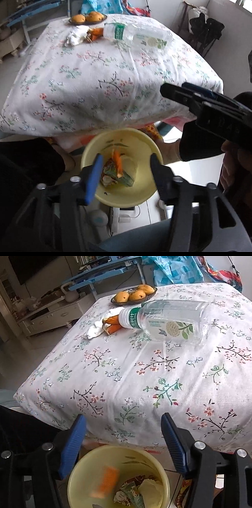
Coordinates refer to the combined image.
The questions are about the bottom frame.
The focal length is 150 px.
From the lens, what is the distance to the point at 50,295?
5.065 ft

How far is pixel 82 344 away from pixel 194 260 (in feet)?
3.598

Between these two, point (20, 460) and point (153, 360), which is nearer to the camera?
point (20, 460)

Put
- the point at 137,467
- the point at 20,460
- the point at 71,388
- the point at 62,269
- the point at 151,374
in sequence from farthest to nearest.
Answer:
1. the point at 62,269
2. the point at 137,467
3. the point at 71,388
4. the point at 151,374
5. the point at 20,460

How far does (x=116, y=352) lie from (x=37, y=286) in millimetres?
2566

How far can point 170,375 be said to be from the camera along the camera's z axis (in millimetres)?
173

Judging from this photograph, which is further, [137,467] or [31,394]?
[137,467]

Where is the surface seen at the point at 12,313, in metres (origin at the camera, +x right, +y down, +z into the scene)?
(-2.209, -1.323, 2.074)

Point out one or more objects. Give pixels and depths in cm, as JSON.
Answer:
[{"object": "orange peel", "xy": [105, 483], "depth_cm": 38.6}, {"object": "worktop", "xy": [173, 372], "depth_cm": 17.6}, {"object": "plastic bottle", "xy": [170, 320], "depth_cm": 18.7}]

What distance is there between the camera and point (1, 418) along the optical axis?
217mm

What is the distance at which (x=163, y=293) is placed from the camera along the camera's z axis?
404mm

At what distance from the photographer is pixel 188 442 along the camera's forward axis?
0.080m

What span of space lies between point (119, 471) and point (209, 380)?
397 millimetres

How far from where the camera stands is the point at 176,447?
0.078 meters

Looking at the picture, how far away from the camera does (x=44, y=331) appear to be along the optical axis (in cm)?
216.9

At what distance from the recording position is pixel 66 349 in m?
0.312

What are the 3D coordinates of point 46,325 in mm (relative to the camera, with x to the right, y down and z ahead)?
(-1160, -825, 1876)

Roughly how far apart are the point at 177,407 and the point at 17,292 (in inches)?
130.97
